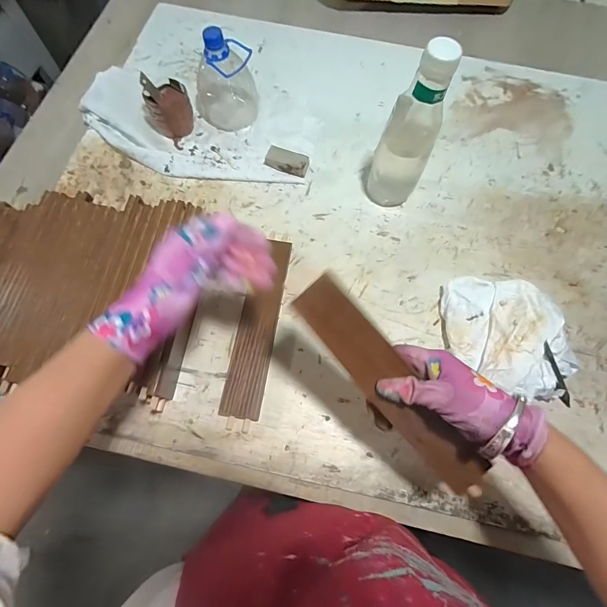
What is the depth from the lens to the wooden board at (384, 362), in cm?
32.8
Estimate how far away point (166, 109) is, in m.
0.543
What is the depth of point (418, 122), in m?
0.433
